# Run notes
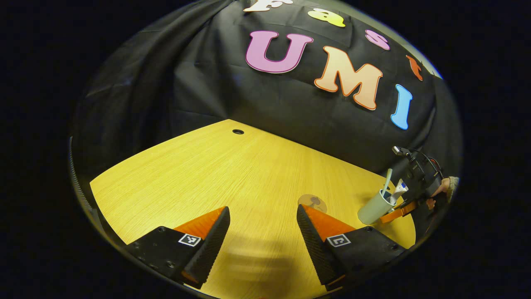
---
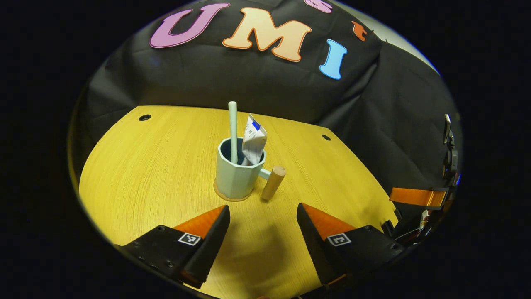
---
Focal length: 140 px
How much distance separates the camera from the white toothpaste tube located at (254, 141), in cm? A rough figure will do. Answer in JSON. {"answer_cm": 17}
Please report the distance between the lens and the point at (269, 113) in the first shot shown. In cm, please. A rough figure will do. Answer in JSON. {"answer_cm": 62}
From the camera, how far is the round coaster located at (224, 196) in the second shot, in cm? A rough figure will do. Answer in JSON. {"answer_cm": 23}
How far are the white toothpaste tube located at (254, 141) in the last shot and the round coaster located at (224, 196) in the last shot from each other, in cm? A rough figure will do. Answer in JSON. {"answer_cm": 14}
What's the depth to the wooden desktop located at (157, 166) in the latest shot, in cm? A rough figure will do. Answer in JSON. {"answer_cm": 22}
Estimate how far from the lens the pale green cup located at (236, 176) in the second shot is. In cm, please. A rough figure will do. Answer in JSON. {"answer_cm": 18}
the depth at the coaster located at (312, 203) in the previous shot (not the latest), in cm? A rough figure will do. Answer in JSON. {"answer_cm": 30}
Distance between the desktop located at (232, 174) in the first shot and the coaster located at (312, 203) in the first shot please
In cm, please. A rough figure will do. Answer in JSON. {"answer_cm": 22}
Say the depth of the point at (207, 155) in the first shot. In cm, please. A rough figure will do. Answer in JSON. {"answer_cm": 36}
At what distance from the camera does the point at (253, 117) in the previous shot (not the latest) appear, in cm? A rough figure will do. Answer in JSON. {"answer_cm": 65}
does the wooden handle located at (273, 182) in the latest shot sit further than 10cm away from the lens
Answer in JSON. {"answer": true}
